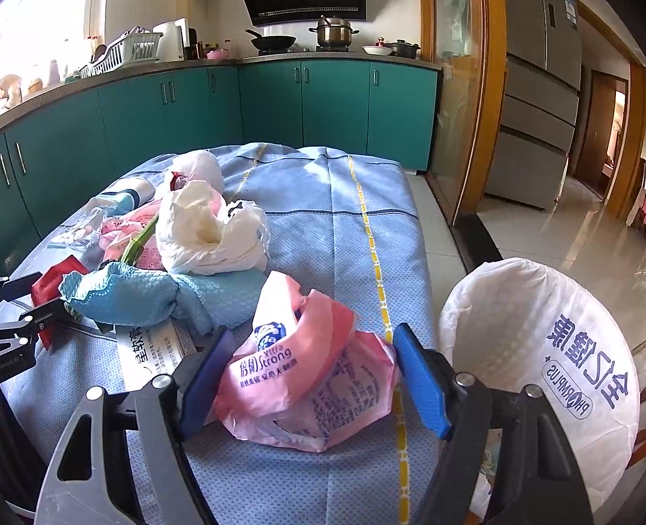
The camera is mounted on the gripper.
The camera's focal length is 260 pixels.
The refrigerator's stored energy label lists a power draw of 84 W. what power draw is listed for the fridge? 84 W
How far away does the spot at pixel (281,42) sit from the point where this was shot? 128.2 cm.
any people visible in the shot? no, nobody visible
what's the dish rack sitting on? the kitchen counter
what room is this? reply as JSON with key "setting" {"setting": "kitchen"}
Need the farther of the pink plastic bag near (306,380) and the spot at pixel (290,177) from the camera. The spot at pixel (290,177).
